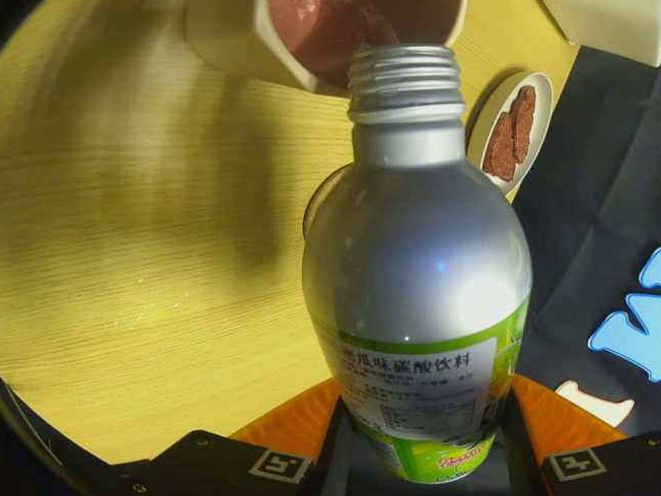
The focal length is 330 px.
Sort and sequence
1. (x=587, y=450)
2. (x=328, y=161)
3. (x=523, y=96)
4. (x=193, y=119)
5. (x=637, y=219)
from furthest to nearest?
(x=637, y=219)
(x=523, y=96)
(x=328, y=161)
(x=193, y=119)
(x=587, y=450)

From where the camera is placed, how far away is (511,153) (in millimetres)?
419

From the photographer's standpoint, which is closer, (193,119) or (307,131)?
(193,119)

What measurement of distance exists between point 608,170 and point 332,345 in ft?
2.232

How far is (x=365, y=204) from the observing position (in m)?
0.075

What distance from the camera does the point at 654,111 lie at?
35.6cm

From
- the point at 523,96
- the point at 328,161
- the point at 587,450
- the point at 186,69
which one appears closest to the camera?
the point at 587,450

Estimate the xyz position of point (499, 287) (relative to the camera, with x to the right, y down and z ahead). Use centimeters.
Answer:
(3.8, 1.1, 6.8)

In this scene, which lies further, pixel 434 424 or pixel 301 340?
pixel 301 340

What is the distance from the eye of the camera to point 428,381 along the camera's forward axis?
3.06 inches

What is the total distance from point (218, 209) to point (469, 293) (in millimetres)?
205

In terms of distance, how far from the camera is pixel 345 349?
84mm

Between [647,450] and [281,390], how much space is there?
0.438 metres

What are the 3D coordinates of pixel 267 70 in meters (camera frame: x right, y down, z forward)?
(-0.033, -0.084, 0.121)

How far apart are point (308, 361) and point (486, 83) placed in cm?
46.2

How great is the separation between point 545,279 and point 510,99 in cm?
46.9

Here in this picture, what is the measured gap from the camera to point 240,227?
254mm

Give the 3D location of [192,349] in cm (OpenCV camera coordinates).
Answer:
(-13.9, 10.6, 28.5)

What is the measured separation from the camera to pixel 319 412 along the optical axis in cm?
11.3

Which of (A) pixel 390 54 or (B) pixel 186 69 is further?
(B) pixel 186 69

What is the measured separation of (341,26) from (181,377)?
1.210 ft

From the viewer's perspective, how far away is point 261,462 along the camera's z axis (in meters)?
0.075

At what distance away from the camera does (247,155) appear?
0.222 meters
